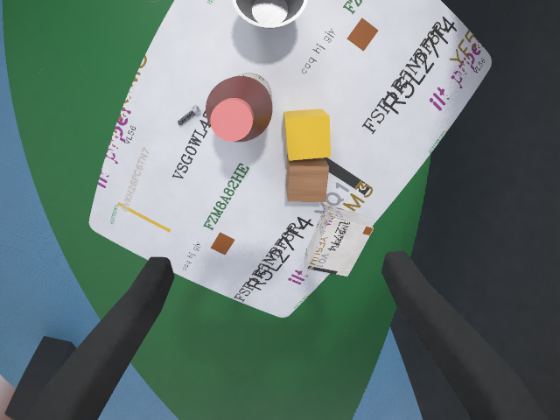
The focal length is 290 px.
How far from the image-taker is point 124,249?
0.442m

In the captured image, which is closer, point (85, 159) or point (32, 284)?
point (85, 159)

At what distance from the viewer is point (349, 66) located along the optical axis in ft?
1.044

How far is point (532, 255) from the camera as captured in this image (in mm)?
453

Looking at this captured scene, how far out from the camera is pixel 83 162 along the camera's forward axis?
1.190ft

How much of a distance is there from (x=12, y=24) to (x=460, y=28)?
67.0 cm

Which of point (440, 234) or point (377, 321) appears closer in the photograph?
point (377, 321)

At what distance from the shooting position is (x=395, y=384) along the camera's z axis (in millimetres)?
1970

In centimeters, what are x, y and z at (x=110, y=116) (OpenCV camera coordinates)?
(-23.3, -12.8, 33.4)

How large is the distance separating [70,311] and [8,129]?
3.852 feet

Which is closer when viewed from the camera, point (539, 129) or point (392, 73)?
point (392, 73)

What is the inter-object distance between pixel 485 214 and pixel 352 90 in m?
0.569

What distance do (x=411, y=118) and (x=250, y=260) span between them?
0.324 meters

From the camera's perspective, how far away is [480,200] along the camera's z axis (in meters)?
0.648

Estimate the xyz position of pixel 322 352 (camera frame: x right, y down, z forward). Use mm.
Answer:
(97, 325, 597)

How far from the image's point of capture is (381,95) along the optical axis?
1.104 feet

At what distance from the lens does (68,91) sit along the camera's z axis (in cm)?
30.9
